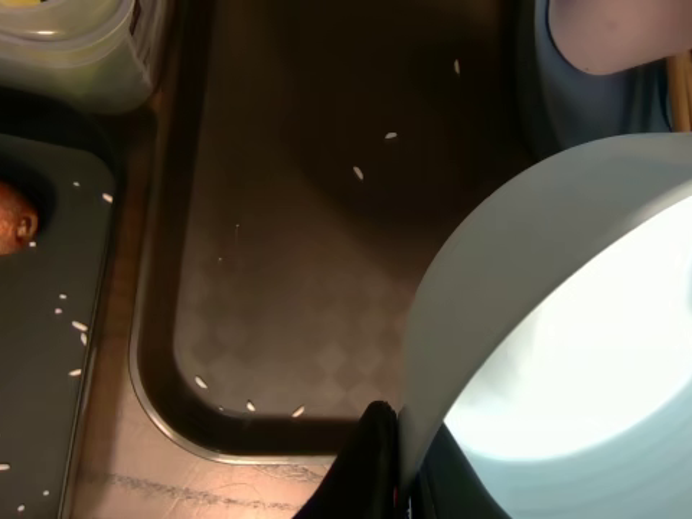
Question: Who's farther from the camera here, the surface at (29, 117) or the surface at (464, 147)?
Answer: the surface at (464, 147)

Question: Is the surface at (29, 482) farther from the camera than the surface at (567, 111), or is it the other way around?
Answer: Farther: the surface at (567, 111)

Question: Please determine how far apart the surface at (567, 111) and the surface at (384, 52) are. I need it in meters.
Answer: 0.103 meters

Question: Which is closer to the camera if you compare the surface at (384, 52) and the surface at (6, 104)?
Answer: Closer: the surface at (6, 104)

